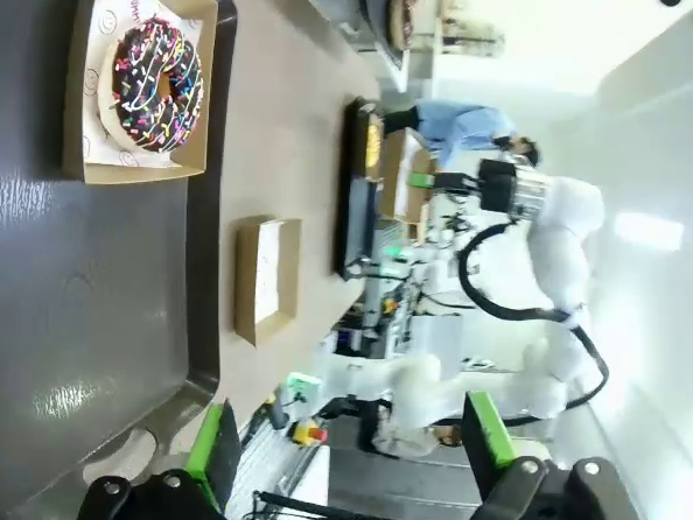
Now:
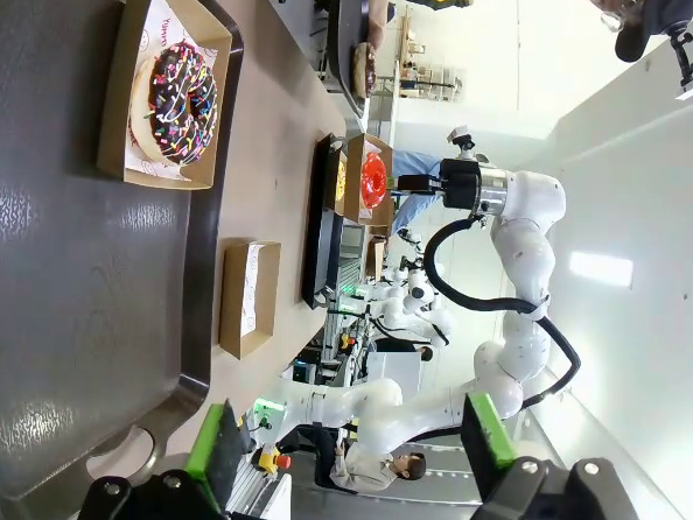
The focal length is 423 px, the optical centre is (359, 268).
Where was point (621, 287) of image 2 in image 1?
[670, 251]
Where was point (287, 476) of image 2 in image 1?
[324, 447]
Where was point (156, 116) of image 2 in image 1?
[122, 105]
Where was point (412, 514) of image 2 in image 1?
[454, 479]
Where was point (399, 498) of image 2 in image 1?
[443, 463]
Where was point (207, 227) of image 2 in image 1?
[206, 213]
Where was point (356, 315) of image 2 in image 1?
[399, 279]
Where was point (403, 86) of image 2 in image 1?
[443, 43]
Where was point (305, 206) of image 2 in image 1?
[332, 175]
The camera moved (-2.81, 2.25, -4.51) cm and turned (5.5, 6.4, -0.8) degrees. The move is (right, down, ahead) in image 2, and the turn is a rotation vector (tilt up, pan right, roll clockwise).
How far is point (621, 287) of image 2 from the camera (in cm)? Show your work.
In image 1: (670, 251)
Lens distortion: too large to triangulate
Depth ≈ 256.8 cm
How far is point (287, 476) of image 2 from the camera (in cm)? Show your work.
In image 1: (324, 447)
Lens distortion: too large to triangulate
Depth ≈ 135.1 cm
